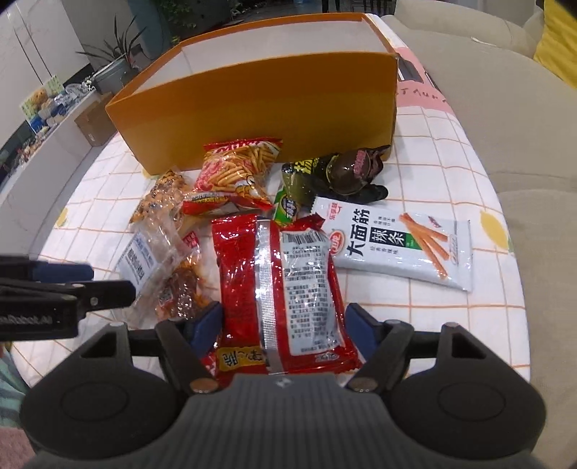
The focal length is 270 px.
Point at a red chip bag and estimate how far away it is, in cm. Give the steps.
Position in the image: (279, 285)
Edge pixels: (221, 300), (339, 288)
Span in pixels = sqrt((339 - 221)**2 + (300 - 288)**2) = 119 px
Real span ~ 6.1 cm
Distance from the camera = focal length * real span / span in pixels = 270 * 6.1 / 119 = 13.8 cm
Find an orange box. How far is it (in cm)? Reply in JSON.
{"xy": [313, 82], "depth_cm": 18.9}
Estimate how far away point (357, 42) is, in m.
0.300
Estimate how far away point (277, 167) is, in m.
0.265
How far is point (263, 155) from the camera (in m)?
0.237
